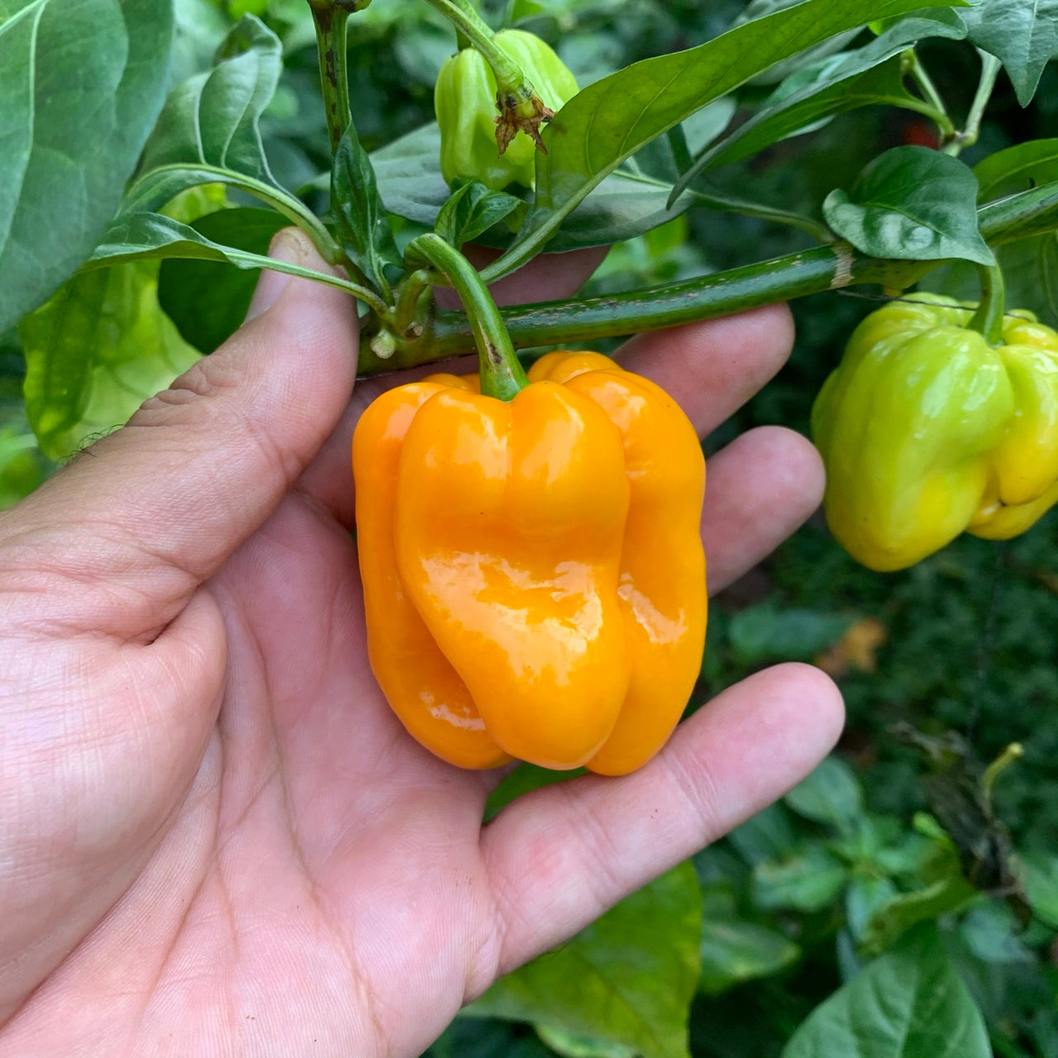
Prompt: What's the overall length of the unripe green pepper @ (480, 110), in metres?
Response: 0.027

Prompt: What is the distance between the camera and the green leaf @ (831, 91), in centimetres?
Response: 22.7

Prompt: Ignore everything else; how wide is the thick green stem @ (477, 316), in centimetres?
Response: 0.5

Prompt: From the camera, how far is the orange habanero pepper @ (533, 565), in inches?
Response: 8.6

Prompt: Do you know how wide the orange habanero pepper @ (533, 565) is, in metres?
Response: 0.053

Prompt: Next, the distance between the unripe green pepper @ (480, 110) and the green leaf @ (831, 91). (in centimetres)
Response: 5.7

